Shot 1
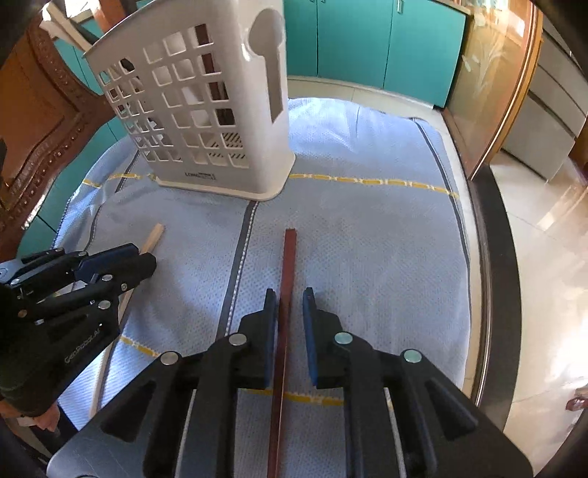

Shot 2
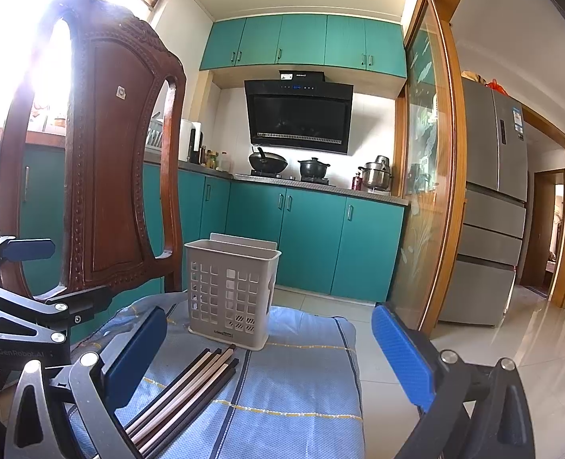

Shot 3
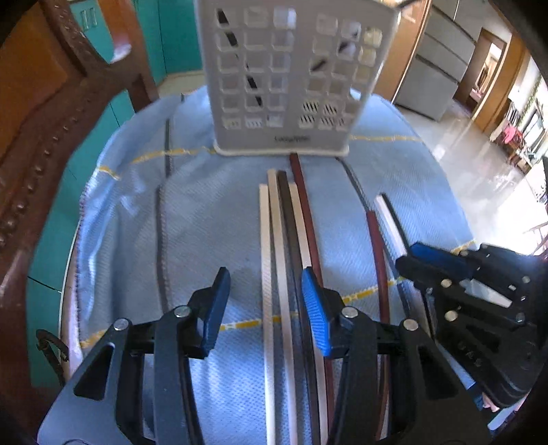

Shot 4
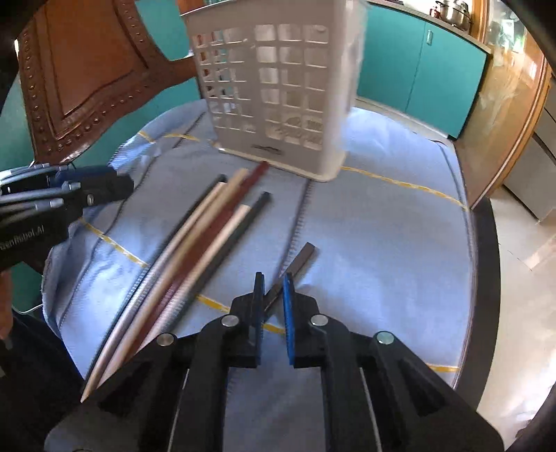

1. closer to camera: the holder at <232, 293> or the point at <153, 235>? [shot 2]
Going with the holder at <232, 293>.
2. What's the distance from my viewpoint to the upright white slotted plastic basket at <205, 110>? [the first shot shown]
That's 11.3 cm.
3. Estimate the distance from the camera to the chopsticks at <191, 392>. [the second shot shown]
24.0 cm.
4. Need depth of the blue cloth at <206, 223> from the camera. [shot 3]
I'd say 14.9 cm.
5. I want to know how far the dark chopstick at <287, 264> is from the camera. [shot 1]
Maybe 14.3 cm.
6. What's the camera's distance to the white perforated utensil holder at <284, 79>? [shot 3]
12.8 cm.
